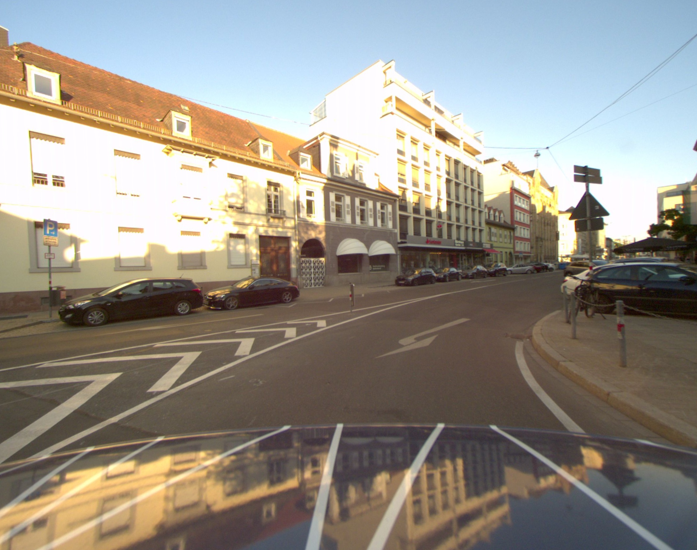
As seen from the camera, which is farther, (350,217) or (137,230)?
(350,217)

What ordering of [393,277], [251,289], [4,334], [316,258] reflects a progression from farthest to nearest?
1. [393,277]
2. [316,258]
3. [251,289]
4. [4,334]

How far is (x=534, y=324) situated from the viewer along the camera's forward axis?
869 cm

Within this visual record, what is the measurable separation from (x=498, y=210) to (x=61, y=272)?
5804 cm

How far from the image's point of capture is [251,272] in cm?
1842

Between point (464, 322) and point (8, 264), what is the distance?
16.8 m

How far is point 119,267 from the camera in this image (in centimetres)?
1370

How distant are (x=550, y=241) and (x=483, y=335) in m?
87.1

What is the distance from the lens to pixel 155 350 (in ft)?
21.5

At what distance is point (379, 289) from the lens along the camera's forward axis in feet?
71.9

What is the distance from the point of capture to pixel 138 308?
10336 millimetres

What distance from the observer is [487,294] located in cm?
1665

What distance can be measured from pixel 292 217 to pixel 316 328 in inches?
534

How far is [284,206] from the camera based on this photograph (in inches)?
798

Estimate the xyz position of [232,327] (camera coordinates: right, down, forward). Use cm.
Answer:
(-358, 163, 914)

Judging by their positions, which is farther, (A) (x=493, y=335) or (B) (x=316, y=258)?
(B) (x=316, y=258)

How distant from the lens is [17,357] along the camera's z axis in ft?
21.2

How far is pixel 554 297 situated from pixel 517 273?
3045cm

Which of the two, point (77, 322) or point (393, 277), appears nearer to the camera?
point (77, 322)

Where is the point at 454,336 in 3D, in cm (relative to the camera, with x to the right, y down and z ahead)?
(262, 151, 748)

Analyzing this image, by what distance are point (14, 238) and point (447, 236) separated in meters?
36.7

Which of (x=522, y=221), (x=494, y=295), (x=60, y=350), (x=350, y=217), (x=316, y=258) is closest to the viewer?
(x=60, y=350)

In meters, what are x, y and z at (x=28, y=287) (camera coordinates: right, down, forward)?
(-12.68, 0.49, 11.48)
